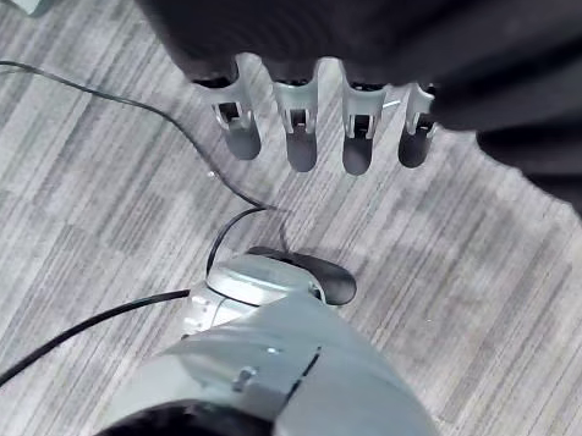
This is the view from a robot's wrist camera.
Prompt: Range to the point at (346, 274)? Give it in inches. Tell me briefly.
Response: The point at (346, 274) has a depth from the camera of 22.0 inches.

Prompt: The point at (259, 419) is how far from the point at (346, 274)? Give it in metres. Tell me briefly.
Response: The Euclidean distance from the point at (346, 274) to the point at (259, 419) measures 0.446 metres.

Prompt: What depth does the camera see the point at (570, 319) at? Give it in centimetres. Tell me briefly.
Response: From the viewpoint of this photo, the point at (570, 319) is 55.2 centimetres away.

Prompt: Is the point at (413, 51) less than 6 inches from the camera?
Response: Yes

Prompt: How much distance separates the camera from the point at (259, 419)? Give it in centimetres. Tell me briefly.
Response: The point at (259, 419) lies at roughly 12.3 centimetres from the camera.

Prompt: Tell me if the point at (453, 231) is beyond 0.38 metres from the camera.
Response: Yes

